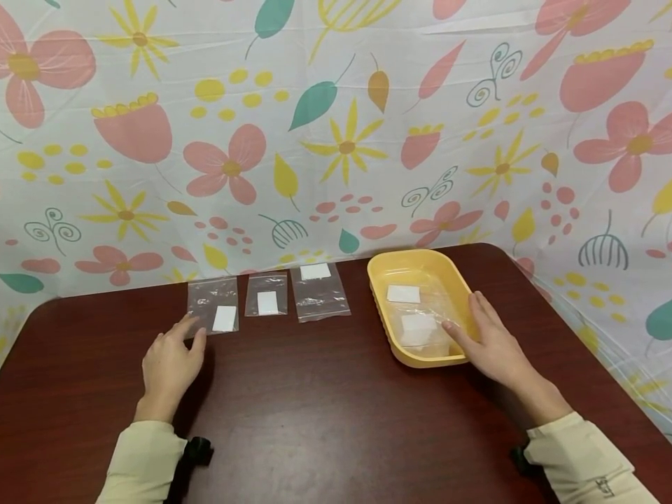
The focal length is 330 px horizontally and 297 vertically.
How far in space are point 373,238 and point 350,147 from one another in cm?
24.5

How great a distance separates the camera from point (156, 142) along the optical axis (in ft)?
1.37

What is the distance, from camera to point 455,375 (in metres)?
0.56

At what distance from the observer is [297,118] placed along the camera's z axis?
1.463 feet

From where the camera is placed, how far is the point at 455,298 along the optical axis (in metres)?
0.63

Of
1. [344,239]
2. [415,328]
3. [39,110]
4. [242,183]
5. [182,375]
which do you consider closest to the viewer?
[39,110]

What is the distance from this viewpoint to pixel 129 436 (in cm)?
38.6

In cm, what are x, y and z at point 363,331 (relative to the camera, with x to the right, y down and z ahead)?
(4.9, 16.1, 61.5)

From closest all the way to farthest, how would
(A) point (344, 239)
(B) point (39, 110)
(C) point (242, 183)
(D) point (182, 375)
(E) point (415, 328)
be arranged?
(B) point (39, 110)
(D) point (182, 375)
(C) point (242, 183)
(E) point (415, 328)
(A) point (344, 239)

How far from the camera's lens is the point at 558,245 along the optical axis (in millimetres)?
653

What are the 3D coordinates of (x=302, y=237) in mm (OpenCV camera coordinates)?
(-66, -31, 652)

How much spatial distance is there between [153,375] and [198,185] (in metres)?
0.32

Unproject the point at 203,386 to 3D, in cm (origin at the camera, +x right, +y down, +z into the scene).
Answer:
(-22.0, 24.8, 53.4)

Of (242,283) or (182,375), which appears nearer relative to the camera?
(182,375)

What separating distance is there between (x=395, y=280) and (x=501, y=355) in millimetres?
255

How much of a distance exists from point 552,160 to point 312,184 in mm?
415

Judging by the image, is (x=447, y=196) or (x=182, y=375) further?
(x=447, y=196)

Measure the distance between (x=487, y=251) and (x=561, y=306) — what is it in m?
0.18

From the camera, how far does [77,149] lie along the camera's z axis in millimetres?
403

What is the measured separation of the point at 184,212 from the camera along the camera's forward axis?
1.740 ft

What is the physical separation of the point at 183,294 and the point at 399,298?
0.43 meters

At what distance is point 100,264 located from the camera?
23.05 inches

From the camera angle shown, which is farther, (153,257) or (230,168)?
(153,257)
